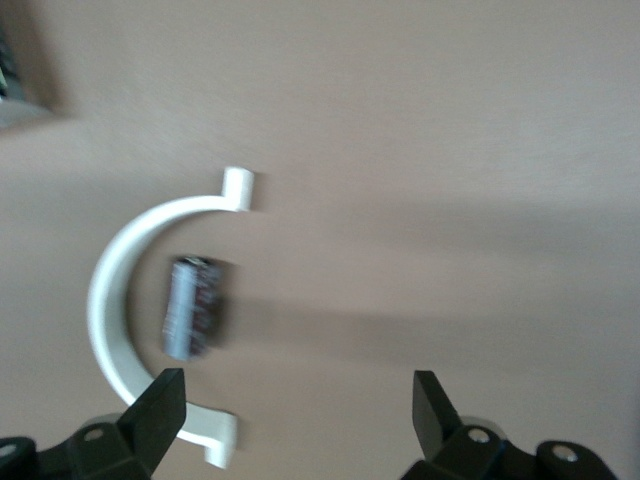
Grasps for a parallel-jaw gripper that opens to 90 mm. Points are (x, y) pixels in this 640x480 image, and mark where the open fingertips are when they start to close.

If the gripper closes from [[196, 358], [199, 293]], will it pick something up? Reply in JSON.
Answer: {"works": false, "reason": "finger_hits_object"}

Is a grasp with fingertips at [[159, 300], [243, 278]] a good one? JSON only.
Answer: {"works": true}

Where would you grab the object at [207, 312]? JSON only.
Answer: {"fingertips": [[167, 296], [232, 308]]}

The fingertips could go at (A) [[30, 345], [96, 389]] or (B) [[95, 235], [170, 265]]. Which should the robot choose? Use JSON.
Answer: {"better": "B", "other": "misses"}

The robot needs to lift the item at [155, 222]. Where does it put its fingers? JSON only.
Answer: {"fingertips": [[111, 235], [155, 262]]}

